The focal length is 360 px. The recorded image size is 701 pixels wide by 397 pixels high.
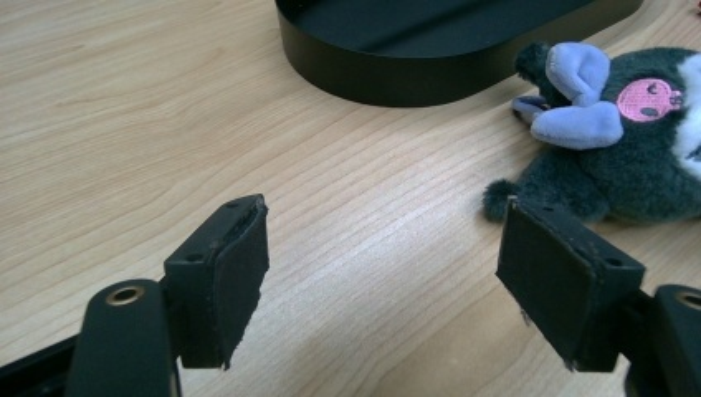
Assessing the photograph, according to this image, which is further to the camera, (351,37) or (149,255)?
(351,37)

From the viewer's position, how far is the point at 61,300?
0.134 m

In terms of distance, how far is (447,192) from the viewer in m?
0.162

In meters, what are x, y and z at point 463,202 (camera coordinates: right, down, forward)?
(0.051, 0.002, 0.159)

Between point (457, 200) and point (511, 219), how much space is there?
0.069m

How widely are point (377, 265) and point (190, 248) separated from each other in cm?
8.3

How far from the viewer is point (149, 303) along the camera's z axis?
62 mm

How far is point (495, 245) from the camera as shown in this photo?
0.479ft

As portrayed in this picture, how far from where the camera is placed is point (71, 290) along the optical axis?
0.448ft

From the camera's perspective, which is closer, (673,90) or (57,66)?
(673,90)

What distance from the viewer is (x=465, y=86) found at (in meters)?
0.193

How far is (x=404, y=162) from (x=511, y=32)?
0.138 meters

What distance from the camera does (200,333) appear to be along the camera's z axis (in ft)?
0.229

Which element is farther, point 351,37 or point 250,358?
point 351,37

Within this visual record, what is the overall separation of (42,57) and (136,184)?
5.61 inches

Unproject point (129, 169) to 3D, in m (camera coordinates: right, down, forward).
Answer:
(-0.106, -0.014, 0.172)

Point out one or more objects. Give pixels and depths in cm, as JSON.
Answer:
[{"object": "plush toy", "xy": [629, 156], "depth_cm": 12.7}]

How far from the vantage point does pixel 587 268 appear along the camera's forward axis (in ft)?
0.217
